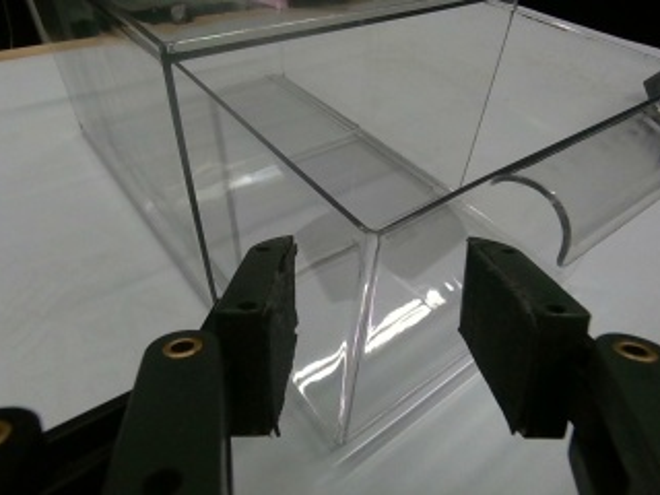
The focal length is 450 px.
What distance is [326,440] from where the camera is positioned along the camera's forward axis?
0.157 meters

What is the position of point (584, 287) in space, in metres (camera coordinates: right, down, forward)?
(0.125, 0.020, 0.217)

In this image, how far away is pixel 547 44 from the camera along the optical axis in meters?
0.189

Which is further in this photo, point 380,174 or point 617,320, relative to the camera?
point 380,174

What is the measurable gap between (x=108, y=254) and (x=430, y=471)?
0.558 ft

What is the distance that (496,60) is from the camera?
0.677 ft

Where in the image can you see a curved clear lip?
(621, 176)

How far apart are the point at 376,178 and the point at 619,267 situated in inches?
5.40

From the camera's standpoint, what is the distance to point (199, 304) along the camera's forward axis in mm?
197

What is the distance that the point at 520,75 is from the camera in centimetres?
20.4

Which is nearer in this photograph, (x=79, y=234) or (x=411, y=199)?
(x=79, y=234)

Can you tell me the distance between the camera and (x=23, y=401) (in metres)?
0.162

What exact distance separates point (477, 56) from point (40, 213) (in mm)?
233

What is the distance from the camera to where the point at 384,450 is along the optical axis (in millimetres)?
155

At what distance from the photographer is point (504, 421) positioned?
0.540 ft

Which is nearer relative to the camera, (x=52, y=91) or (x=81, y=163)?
(x=81, y=163)

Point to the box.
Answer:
[333,133]

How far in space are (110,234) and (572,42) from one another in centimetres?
22.8

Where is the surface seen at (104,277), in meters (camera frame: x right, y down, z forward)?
(-0.103, 0.014, 0.205)
